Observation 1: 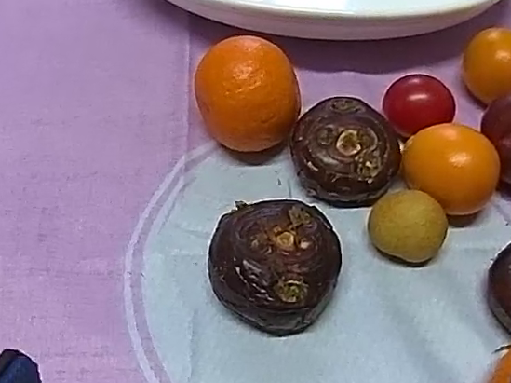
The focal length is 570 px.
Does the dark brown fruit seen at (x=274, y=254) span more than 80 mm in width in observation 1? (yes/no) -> no
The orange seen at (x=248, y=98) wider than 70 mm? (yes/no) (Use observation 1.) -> no
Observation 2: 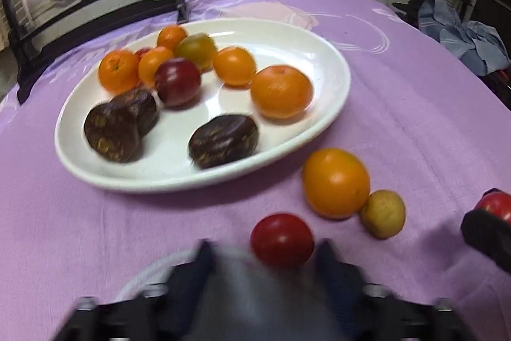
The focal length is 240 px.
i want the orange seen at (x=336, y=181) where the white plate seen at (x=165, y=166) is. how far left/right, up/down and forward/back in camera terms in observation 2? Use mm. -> 100 mm to the left, 10 mm up, 31 mm forward
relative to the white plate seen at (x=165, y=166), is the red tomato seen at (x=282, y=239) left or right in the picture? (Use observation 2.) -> right
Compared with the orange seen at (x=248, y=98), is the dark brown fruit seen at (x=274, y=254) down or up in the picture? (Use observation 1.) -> down
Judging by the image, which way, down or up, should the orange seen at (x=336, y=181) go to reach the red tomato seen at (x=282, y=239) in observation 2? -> down
